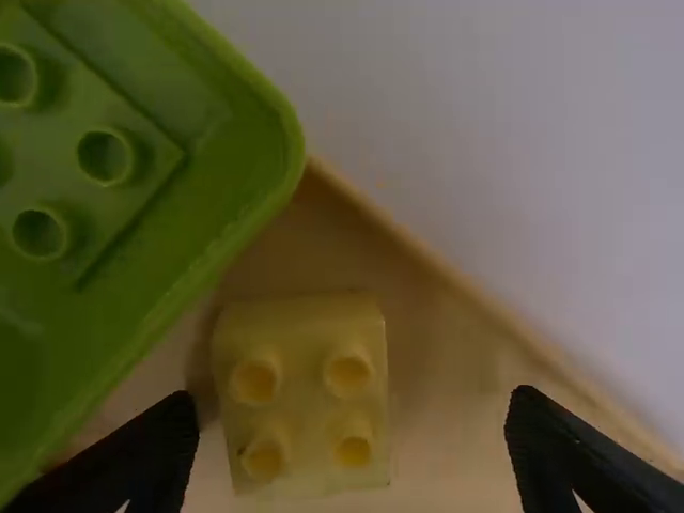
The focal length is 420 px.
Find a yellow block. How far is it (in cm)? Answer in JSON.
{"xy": [305, 397], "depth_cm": 8.0}
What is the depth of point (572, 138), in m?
0.094
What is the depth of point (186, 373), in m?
0.098
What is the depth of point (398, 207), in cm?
9.5
